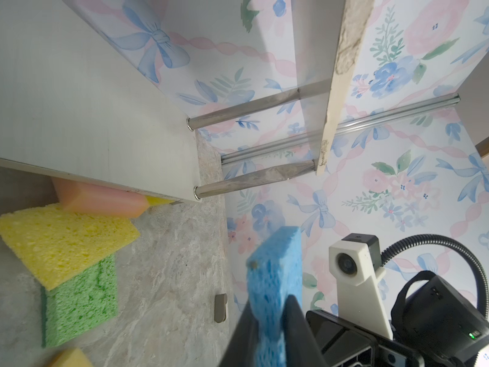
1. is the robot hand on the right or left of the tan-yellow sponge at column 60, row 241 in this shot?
right
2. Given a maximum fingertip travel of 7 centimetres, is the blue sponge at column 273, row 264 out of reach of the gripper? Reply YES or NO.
NO
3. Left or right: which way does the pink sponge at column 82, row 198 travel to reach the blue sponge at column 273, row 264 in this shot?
right
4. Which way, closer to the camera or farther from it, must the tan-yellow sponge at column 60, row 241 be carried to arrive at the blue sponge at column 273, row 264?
closer
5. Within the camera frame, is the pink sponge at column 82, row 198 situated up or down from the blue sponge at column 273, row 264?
up
